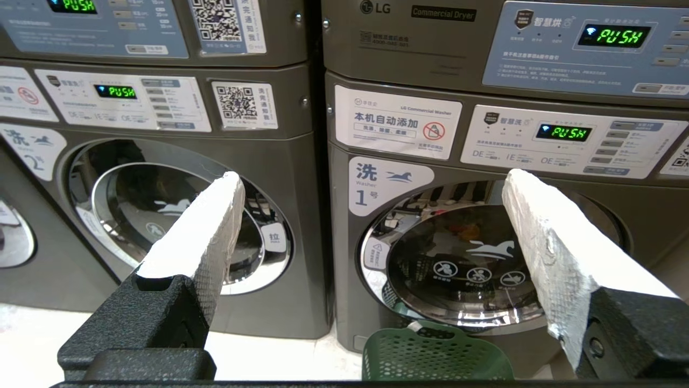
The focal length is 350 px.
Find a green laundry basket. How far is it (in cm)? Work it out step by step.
Position in the image: (412, 353)
Opposite edges: (363, 351), (500, 349)
Span in the image = √((500 - 363)² + (351 - 349)²) = 137 px
Real span ≈ 35.8 cm
Distance from the camera = focal length × real span / span in the image = 350 × 35.8 / 137 = 91.5 cm
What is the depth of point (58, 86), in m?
0.60
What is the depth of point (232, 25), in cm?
49.9
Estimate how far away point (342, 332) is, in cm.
112.4
